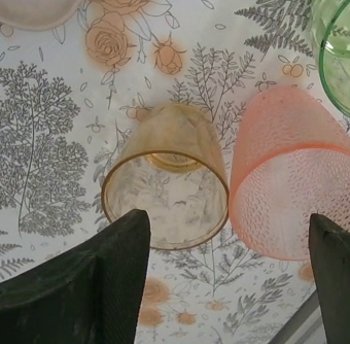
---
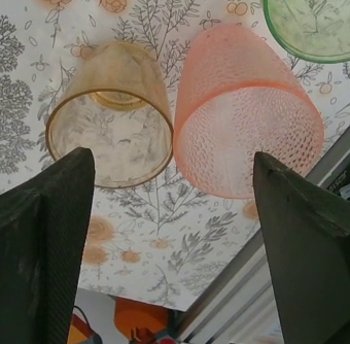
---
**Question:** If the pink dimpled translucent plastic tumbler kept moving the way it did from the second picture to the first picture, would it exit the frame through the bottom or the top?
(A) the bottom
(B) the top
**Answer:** A

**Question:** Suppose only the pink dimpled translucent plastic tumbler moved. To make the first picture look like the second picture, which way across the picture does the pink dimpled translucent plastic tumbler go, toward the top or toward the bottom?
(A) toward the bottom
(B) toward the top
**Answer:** B

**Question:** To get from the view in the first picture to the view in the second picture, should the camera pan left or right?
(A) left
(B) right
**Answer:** B

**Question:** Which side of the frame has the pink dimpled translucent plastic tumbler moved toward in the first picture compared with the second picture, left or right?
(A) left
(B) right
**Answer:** B

